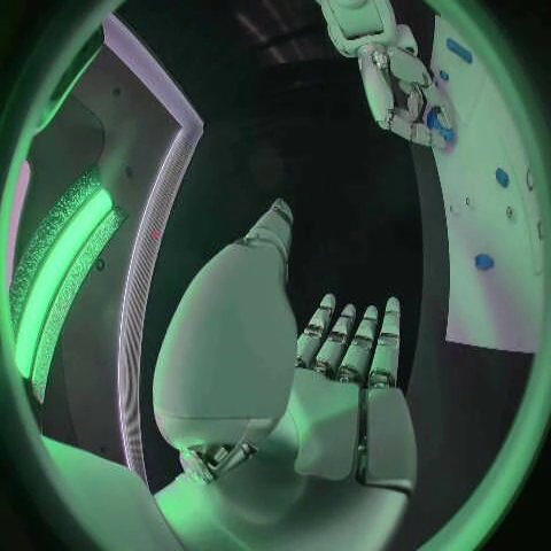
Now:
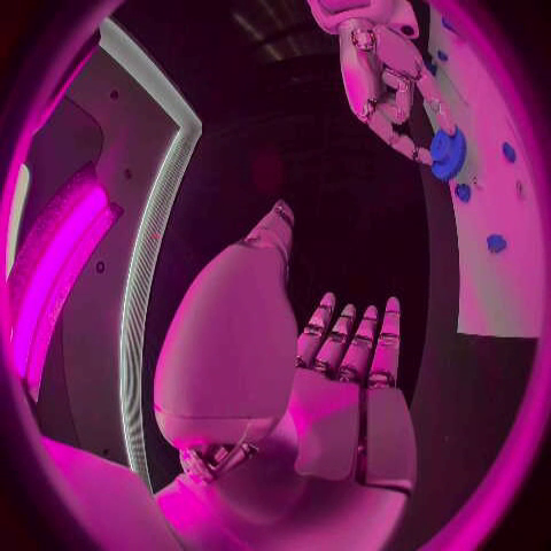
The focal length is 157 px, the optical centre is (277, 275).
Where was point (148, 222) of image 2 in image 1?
[148, 220]
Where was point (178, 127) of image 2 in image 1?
[179, 127]
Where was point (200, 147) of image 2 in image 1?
[201, 147]
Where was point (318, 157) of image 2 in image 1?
[318, 161]
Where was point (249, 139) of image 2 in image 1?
[250, 141]
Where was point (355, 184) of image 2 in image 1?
[354, 189]
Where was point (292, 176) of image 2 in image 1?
[292, 179]
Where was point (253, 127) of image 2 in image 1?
[254, 129]
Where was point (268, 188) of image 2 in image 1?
[268, 191]
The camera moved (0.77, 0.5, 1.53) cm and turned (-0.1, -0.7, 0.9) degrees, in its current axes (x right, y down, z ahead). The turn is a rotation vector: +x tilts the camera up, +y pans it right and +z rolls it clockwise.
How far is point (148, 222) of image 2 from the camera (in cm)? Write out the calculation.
In image 1: (148, 220)
Lens distortion: too large to triangulate
Estimated depth: about 116.7 cm
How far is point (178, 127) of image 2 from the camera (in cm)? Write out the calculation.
In image 1: (179, 127)
Lens distortion: too large to triangulate
Estimated depth: about 142.8 cm
